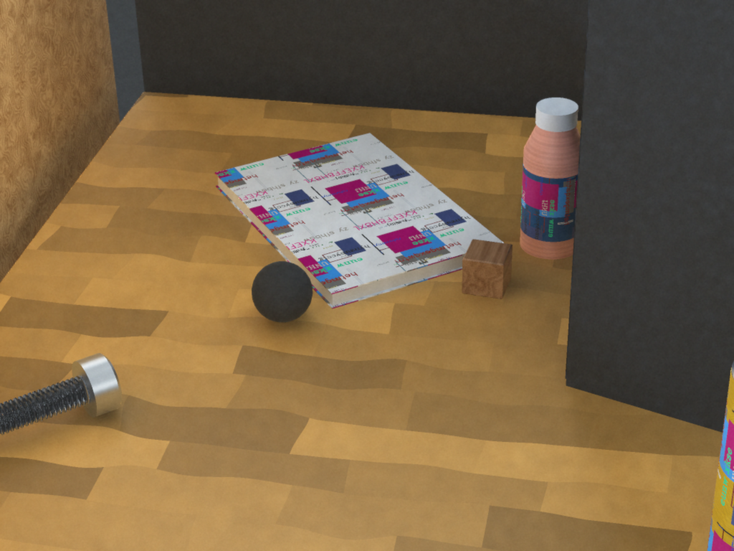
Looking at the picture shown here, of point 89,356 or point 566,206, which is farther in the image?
point 566,206

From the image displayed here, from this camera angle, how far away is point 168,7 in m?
1.377

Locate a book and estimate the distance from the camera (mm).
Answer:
(353, 217), 1155 mm

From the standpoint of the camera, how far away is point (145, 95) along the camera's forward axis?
4.533 feet

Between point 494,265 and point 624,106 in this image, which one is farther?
point 494,265

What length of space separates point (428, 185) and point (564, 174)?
0.477 feet

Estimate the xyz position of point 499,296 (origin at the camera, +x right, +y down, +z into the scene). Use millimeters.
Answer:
(95, 15, 1076)

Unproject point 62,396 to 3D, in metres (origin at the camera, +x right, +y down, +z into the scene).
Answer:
(-0.192, 0.076, 0.946)

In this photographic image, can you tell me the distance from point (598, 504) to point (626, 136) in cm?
21.6

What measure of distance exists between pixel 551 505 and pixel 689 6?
297mm

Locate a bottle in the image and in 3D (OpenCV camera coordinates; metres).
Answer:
(550,181), at (0.133, -0.068, 1.088)

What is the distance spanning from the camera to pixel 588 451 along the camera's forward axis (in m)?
0.928

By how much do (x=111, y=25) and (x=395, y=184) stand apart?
2.941 meters

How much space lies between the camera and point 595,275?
0.934 m

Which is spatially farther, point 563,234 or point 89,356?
point 563,234

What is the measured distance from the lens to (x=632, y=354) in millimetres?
948

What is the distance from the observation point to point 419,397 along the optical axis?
3.211ft

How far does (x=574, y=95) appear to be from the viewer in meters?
1.345

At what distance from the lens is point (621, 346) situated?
3.115ft
